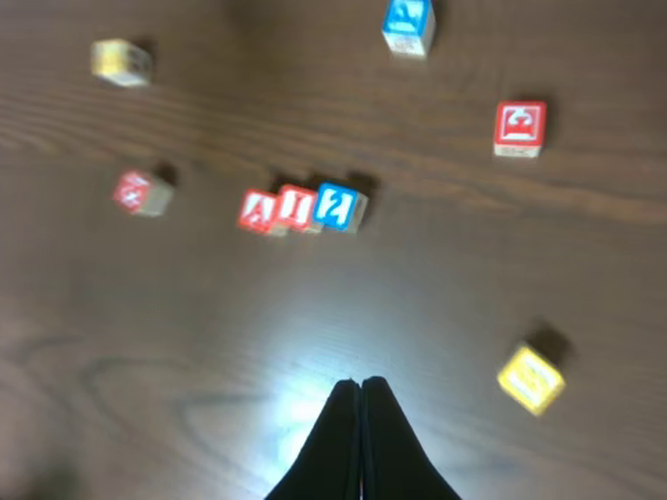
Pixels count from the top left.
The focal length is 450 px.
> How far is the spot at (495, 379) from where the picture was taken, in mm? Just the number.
320
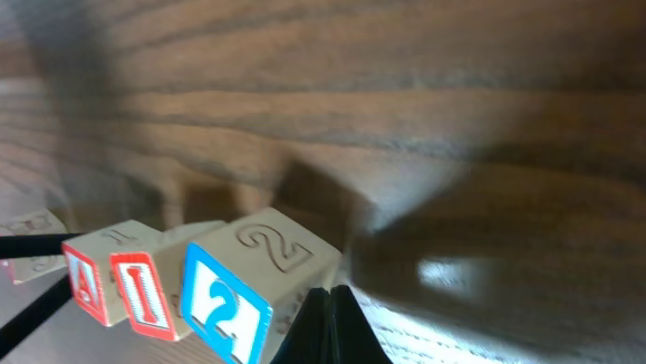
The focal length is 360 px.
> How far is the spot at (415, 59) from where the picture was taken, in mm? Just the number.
79
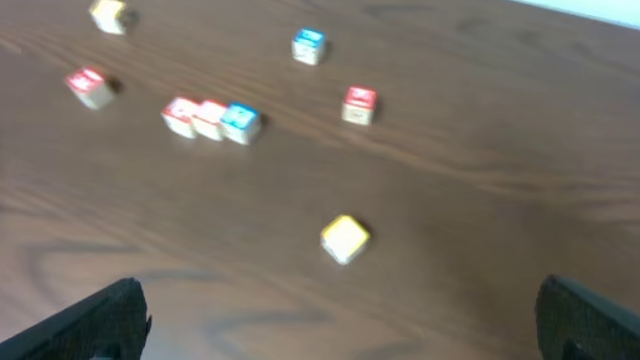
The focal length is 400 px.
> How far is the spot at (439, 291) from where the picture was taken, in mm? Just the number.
385
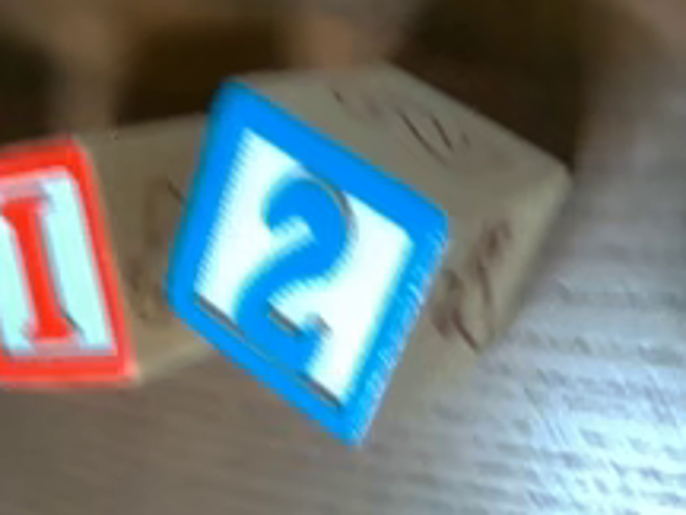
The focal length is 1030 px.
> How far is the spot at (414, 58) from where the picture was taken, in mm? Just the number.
131
